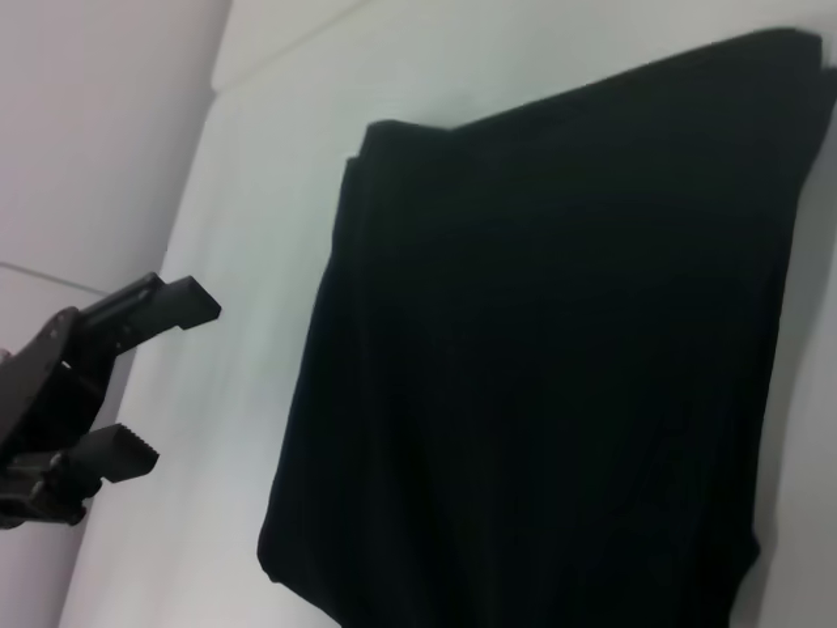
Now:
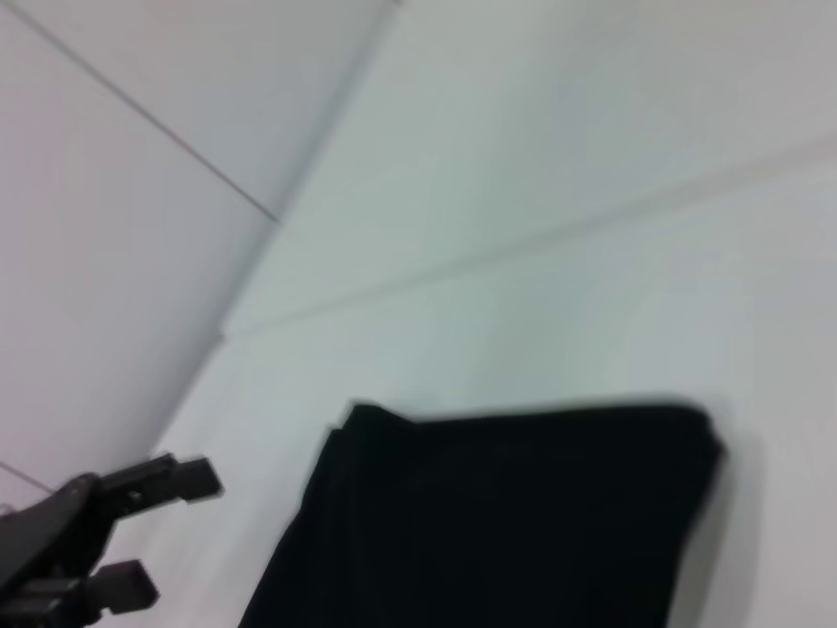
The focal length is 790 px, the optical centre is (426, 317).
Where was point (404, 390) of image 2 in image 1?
[429, 109]
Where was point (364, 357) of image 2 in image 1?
[375, 81]
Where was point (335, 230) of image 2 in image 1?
out of view
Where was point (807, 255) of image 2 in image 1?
out of view
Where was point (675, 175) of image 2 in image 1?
out of view
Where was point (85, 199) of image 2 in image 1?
out of view
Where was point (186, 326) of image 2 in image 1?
[173, 87]
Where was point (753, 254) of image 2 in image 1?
out of view
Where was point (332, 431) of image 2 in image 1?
[356, 170]
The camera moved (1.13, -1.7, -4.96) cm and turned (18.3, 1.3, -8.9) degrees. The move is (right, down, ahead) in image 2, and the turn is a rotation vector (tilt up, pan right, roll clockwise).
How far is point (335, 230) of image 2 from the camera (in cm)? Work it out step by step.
Match in image 1: out of view, so can't triangulate
Estimated depth ≈ 74.2 cm
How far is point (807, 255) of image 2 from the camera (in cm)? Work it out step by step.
Match in image 1: out of view, so can't triangulate
Estimated depth ≈ 32.4 cm
